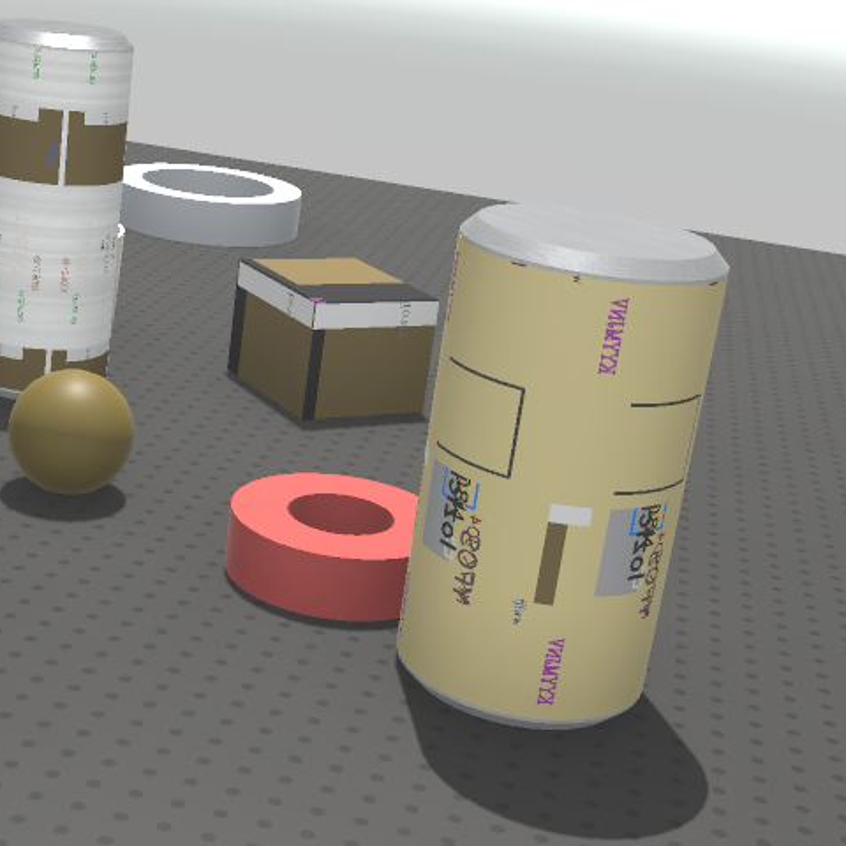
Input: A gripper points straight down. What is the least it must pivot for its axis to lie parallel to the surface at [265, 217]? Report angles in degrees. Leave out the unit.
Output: 0
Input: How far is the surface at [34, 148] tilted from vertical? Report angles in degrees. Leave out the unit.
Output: 0
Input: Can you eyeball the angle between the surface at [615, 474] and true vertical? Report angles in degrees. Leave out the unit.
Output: 0
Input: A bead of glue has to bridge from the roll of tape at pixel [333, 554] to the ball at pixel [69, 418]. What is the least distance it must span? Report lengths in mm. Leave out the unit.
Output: 43
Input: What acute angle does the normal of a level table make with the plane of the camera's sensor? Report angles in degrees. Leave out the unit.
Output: 18
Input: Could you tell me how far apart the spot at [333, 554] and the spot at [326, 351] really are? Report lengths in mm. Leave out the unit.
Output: 172
